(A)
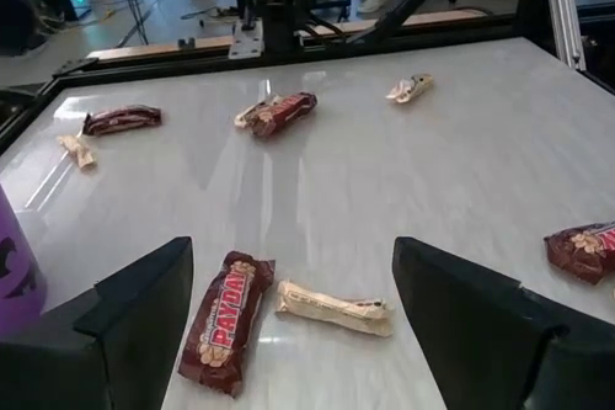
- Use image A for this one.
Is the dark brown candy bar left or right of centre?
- left
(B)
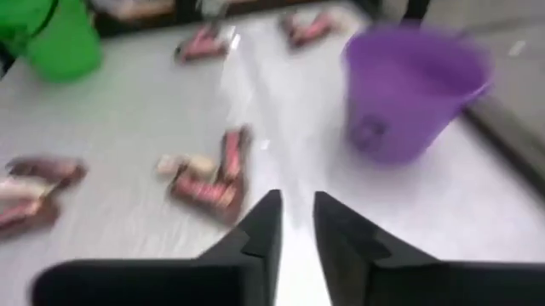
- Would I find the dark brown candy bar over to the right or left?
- left
